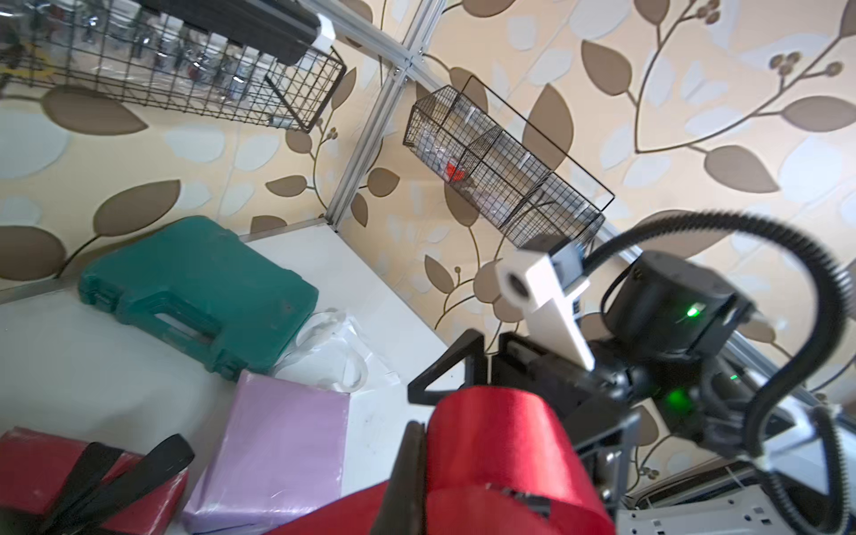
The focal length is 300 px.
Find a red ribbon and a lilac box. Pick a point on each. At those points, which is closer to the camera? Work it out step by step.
Red ribbon: pixel (474, 430), depth ≈ 7.5 cm
Lilac box: pixel (272, 476), depth ≈ 30.7 cm
Comparison: 7.5 < 30.7
Closer: red ribbon
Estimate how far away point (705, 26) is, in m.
0.461
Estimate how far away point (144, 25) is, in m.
0.200
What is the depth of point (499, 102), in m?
0.603
